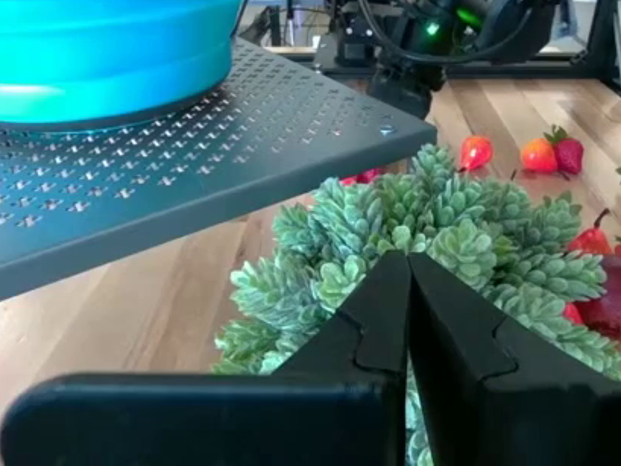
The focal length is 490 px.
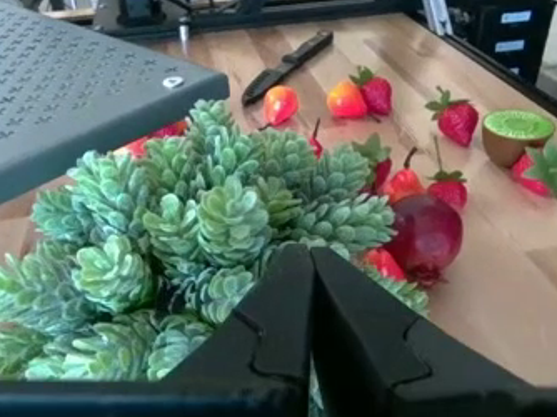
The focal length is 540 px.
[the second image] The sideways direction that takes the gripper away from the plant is right.
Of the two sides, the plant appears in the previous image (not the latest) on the right.
